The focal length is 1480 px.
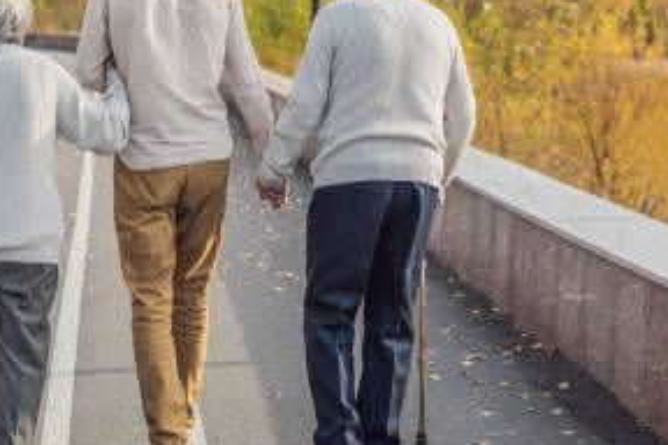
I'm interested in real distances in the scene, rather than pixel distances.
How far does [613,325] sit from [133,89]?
2736 mm

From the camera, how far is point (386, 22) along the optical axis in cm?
570

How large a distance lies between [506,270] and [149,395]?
3.96m

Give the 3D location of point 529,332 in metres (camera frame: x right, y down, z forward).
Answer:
(1.10, 0.62, 8.49)

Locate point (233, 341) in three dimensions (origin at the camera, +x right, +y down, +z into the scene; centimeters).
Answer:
(-56, 66, 828)

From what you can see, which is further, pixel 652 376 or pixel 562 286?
pixel 562 286

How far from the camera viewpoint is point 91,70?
563 cm

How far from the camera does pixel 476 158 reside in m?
11.7

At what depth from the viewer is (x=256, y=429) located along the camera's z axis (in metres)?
6.49

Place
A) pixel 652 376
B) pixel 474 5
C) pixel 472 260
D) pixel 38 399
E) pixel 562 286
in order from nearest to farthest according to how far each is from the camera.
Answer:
pixel 38 399 < pixel 652 376 < pixel 562 286 < pixel 472 260 < pixel 474 5

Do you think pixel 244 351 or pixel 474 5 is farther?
pixel 474 5

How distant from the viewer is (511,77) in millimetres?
17241

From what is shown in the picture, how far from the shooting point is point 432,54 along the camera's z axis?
580 centimetres

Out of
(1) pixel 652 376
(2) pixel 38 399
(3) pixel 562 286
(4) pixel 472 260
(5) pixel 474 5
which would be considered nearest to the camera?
(2) pixel 38 399

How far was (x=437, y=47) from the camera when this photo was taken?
5803mm

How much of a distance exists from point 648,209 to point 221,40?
8.99m

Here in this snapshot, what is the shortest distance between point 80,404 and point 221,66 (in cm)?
195

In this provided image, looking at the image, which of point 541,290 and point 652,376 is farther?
point 541,290

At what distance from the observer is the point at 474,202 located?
998 cm

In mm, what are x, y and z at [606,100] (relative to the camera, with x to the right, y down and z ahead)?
(2642, -1186, 14550)

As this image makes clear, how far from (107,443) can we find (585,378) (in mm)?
2489

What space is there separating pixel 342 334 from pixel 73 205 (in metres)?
8.91

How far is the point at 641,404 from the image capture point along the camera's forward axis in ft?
21.9
